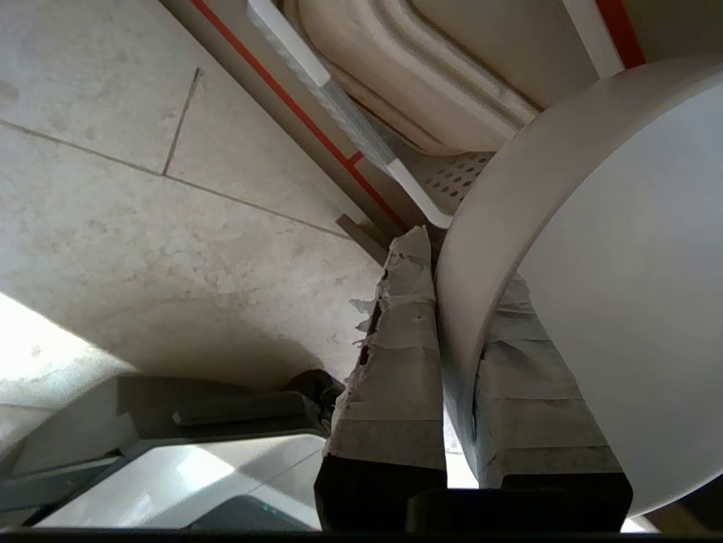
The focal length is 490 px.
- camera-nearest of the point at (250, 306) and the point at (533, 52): The point at (533, 52).
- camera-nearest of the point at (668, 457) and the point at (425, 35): The point at (668, 457).
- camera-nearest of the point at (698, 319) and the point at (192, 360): The point at (698, 319).
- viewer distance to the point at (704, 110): 9.4 cm.
